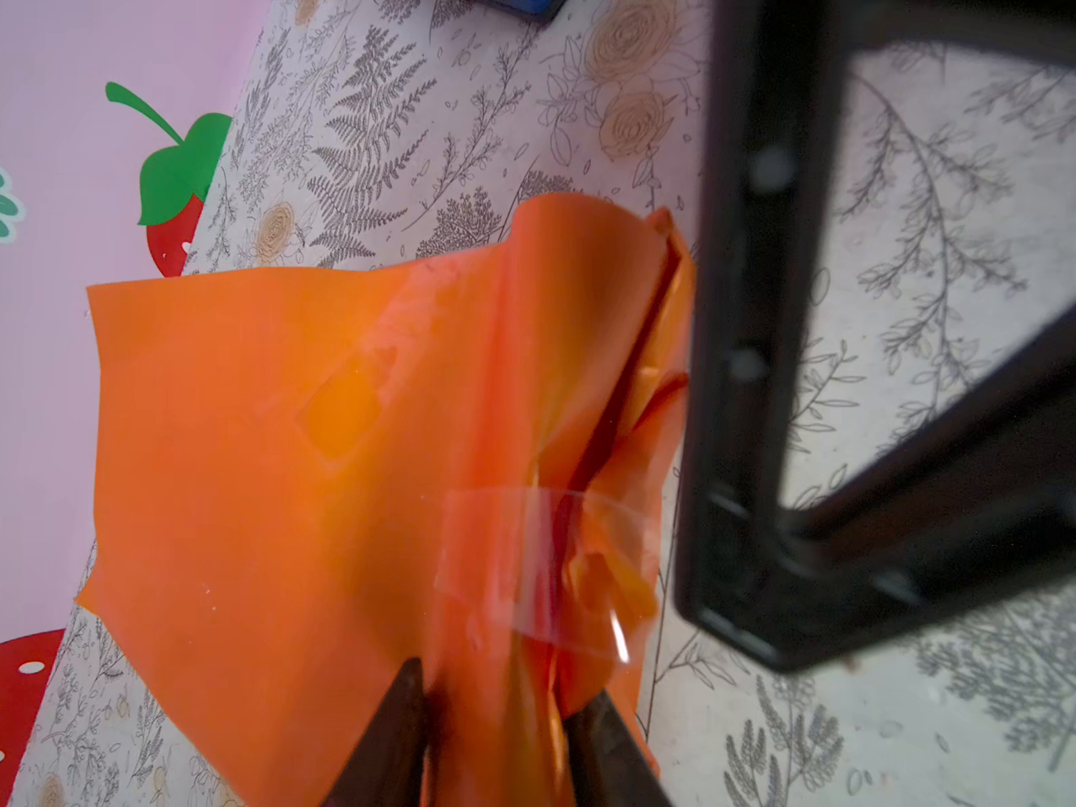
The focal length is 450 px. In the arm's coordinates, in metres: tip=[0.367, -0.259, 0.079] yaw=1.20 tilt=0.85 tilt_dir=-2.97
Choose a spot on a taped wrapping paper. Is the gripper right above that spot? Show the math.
Taped wrapping paper: at (222, 454)
Spot straight below the gripper: (605, 622)
Offset right in the image: about -0.093 m
Offset up in the image: about 0.050 m
Image right, in the arm's axes = (cos(yaw), sin(yaw)) = (cos(1.20), sin(1.20)) = (0.362, 0.932)
Image up, in the arm's axes = (-sin(yaw), cos(yaw)) = (-0.932, 0.362)
Move = offset right * image right + offset up * image up = -0.093 * (0.362, 0.932) + 0.050 * (-0.932, 0.362) = (-0.080, -0.069) m
Goal = tip + move = (0.367, -0.259) + (-0.080, -0.069) = (0.287, -0.328) m
Length of the move = sqrt((-0.080)^2 + (-0.069)^2) = 0.106 m
Lined up (within 0.02 m)? 0.106 >= 0.02, so no
